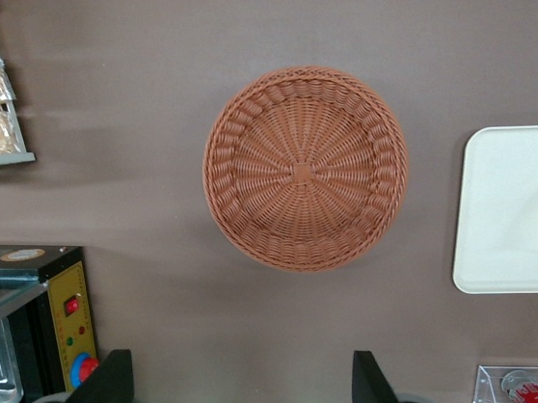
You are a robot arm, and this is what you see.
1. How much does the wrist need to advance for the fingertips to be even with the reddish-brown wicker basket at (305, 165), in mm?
433 millimetres
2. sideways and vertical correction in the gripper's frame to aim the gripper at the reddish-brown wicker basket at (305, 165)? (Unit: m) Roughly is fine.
Right 0.06 metres, up 0.09 metres
